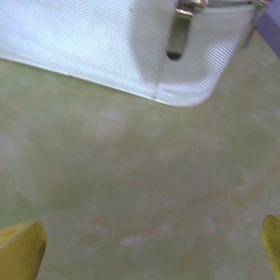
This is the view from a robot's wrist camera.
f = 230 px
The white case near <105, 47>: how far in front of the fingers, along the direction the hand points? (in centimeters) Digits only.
10.6
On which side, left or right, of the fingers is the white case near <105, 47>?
left
